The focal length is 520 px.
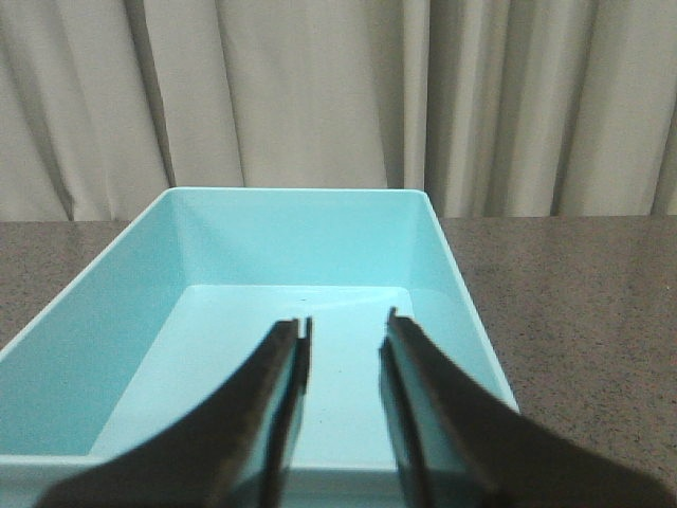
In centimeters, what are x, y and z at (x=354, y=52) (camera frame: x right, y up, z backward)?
(1.8, 20.7, -60.5)

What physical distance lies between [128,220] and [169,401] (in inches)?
14.87

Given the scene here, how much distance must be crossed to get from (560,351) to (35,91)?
0.632 metres

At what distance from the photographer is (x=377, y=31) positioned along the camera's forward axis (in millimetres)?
614

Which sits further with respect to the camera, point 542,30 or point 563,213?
point 563,213

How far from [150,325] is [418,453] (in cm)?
37.7

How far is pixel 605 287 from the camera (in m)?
0.525

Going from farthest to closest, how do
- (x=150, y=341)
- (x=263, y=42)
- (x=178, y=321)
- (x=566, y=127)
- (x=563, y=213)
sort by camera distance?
1. (x=563, y=213)
2. (x=566, y=127)
3. (x=263, y=42)
4. (x=178, y=321)
5. (x=150, y=341)

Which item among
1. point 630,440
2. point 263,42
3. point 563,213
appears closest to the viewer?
point 630,440

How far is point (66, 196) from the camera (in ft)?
2.226

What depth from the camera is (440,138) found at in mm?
678

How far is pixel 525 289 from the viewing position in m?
0.520

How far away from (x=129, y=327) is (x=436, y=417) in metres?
0.355

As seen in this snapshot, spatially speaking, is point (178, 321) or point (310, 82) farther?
point (310, 82)

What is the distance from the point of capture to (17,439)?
0.845 ft

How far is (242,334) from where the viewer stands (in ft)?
1.448

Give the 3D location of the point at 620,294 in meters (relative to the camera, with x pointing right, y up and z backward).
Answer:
(0.273, -0.062, -0.509)

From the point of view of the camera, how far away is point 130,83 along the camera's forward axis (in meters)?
0.599

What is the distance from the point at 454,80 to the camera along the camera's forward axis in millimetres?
646

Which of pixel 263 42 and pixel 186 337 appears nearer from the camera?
pixel 186 337

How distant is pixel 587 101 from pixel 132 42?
55.8 centimetres

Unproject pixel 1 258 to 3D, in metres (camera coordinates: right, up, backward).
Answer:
(-0.377, -0.032, -0.584)

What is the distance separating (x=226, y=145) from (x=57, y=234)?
0.238m
